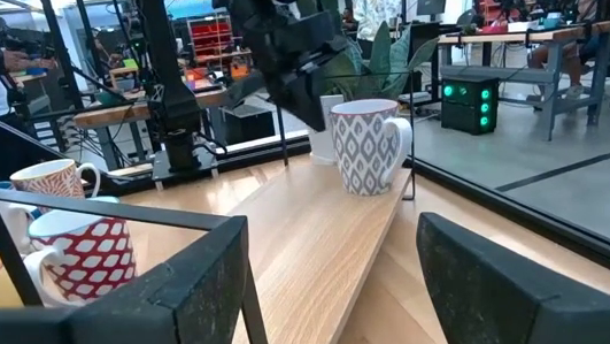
<question>The point at x=156, y=21 is it farther from camera than the point at x=272, y=291?</question>
<answer>yep</answer>
<question>What is the distance between the camera and the point at x=541, y=117? I need it in centimetres. Roughly is fine.</question>
<answer>298 centimeters</answer>
<question>need distance the point at x=136, y=170 to the point at x=252, y=32
I need it in centimetres. Roughly is fine.</question>
<answer>46 centimeters</answer>
<question>Distance of the point at x=136, y=170 from the lens? I need it in centimetres. Roughly is fine.</question>
<answer>76 centimeters</answer>
<question>Give me the range from the camera to the point at x=252, y=32. I need it in centimetres. Roughly is fine.</question>
<answer>44 centimeters</answer>
<question>Which is at a greater distance from the camera, the point at x=322, y=185 or the point at x=78, y=142?</question>
<answer>the point at x=78, y=142</answer>
